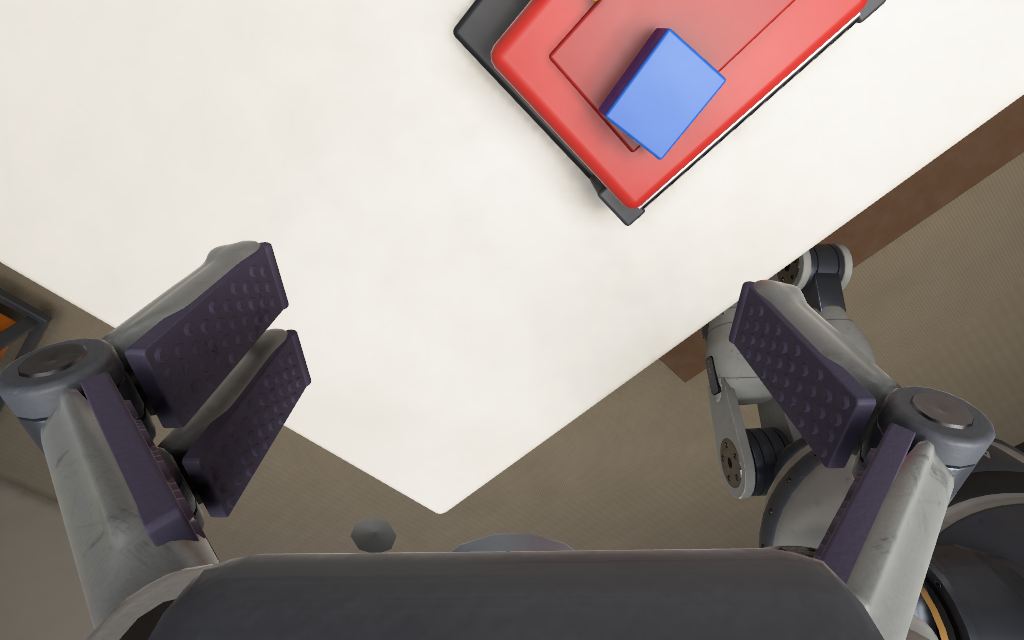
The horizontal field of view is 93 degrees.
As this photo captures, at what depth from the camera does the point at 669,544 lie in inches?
76.37

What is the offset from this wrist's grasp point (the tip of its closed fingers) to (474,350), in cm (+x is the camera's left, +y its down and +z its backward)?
(4.2, 3.6, -40.5)

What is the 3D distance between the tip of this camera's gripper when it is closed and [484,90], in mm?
328

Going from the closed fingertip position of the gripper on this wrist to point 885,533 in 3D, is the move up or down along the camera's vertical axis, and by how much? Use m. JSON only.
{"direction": "down", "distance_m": 0.030}

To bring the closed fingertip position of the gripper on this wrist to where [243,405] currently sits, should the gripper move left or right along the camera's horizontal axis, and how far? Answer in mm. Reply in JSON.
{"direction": "left", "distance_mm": 61}

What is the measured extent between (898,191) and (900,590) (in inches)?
58.41

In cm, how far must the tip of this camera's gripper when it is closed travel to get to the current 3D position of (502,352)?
40.8

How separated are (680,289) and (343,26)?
15.07 inches

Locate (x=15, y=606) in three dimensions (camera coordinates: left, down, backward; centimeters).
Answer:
(159.6, 92.1, -155.6)

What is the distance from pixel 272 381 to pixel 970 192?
5.392ft

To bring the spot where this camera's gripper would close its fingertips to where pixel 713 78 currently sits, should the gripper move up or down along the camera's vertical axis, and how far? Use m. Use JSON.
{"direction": "up", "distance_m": 0.148}

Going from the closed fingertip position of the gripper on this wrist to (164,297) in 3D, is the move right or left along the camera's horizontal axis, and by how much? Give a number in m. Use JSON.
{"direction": "left", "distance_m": 0.070}

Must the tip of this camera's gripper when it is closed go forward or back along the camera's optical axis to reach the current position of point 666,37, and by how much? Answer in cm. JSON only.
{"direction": "forward", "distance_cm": 15.5}

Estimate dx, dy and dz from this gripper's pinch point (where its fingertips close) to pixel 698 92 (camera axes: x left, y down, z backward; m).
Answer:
(-0.117, -0.141, -0.171)

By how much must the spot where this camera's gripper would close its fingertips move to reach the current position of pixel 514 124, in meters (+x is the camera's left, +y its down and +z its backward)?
(-0.002, -0.166, -0.282)

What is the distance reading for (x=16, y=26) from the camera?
14.79 inches

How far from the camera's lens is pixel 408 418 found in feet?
1.935

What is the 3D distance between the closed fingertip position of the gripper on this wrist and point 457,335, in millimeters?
399

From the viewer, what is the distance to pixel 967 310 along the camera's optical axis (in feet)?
4.515

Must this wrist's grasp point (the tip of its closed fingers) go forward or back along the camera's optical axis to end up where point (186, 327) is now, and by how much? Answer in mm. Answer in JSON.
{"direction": "back", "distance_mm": 42}
